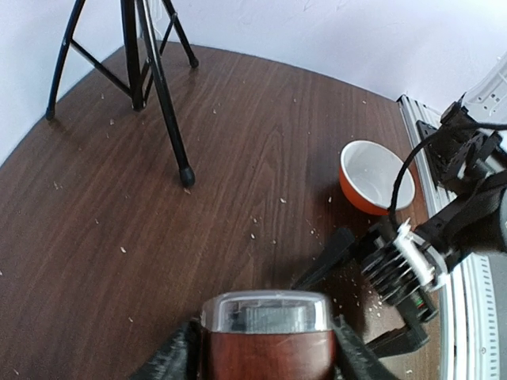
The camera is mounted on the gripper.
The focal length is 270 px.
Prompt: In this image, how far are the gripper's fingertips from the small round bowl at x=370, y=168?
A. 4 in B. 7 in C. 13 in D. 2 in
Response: C.

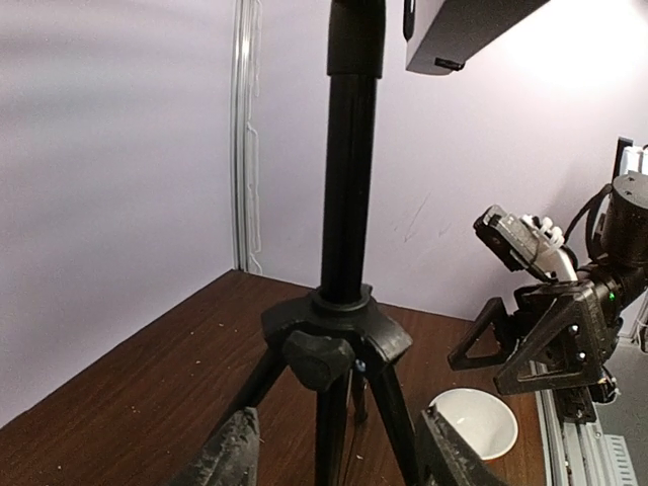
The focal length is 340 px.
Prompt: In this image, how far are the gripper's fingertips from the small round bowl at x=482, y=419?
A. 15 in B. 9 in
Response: A.

